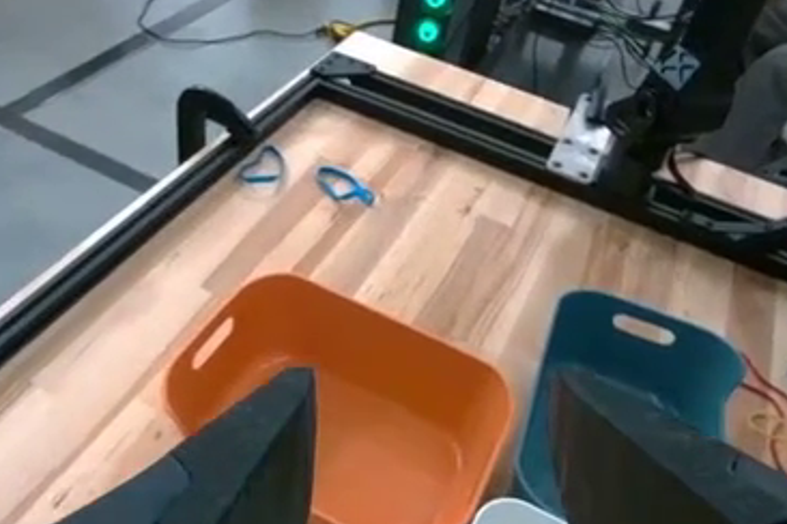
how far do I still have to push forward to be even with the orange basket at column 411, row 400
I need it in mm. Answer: 365 mm
